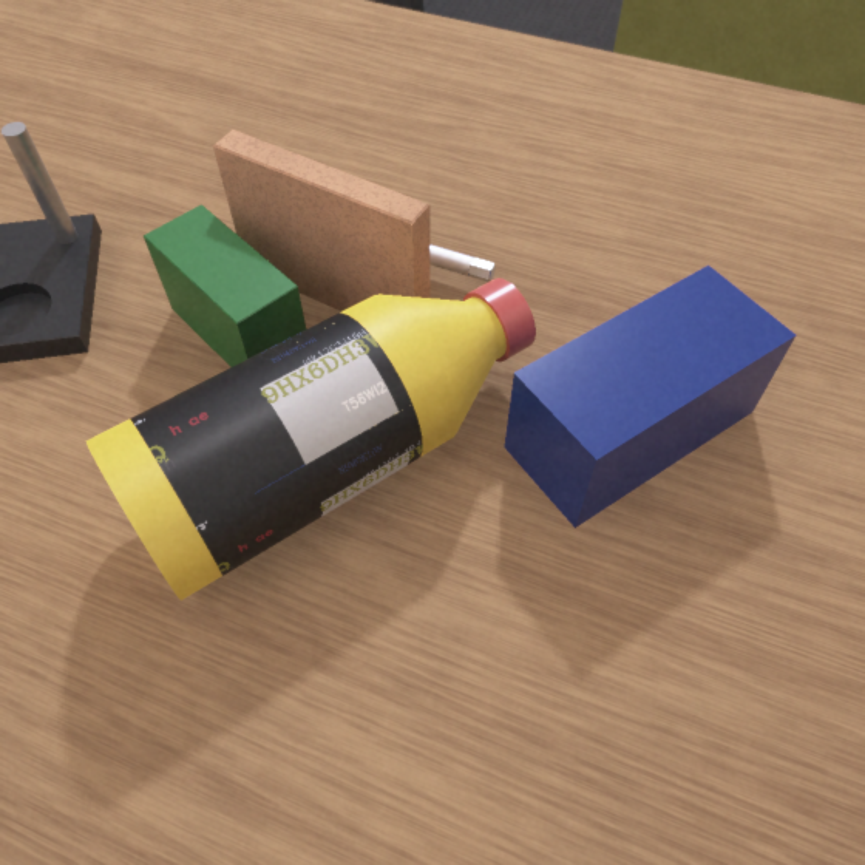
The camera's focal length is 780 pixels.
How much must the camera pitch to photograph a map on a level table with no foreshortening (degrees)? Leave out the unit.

35

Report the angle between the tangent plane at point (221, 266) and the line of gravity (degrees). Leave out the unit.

90

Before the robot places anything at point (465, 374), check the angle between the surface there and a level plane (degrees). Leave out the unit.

65

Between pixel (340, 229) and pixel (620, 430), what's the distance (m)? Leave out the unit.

0.136

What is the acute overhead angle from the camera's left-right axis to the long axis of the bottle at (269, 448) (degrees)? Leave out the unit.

36

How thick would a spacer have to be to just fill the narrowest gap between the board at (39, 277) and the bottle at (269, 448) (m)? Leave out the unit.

0.081

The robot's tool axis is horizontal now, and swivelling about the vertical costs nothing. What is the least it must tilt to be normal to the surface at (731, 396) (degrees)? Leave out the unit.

0

